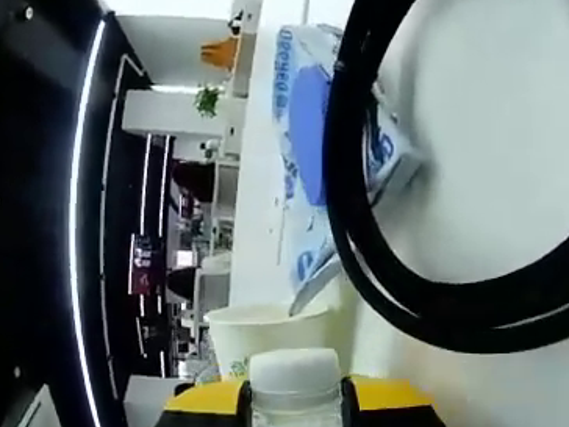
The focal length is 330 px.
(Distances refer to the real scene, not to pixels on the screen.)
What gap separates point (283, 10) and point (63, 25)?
4319 millimetres

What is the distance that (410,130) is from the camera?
12.2 centimetres

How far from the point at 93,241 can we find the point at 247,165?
455.6cm

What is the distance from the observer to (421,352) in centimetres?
10.5

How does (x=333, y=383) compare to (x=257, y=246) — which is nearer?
(x=333, y=383)

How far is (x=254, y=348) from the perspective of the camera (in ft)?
0.518

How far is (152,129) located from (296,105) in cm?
538.5

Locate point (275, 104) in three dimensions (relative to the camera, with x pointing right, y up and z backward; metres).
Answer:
(-0.009, 0.105, -0.310)

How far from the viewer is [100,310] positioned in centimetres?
432.9

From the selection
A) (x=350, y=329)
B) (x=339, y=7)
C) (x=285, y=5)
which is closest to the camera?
(x=350, y=329)

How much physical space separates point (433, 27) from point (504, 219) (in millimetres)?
79

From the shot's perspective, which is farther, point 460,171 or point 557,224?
point 460,171

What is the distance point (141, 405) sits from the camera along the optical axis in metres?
4.184

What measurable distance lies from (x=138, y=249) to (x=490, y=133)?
3618 mm

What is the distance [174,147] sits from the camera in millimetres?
5233

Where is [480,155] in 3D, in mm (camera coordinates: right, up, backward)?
(58, 18, -85)

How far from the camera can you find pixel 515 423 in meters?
0.059

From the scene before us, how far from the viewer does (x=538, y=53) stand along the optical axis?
60 mm

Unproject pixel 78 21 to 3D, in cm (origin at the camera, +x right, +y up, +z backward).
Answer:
(-280.3, 259.9, -329.6)

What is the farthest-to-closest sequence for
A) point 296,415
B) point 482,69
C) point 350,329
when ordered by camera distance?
point 350,329, point 296,415, point 482,69

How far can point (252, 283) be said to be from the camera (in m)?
0.537

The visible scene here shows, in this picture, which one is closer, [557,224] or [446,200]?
[557,224]

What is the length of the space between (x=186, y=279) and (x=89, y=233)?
208.0 cm
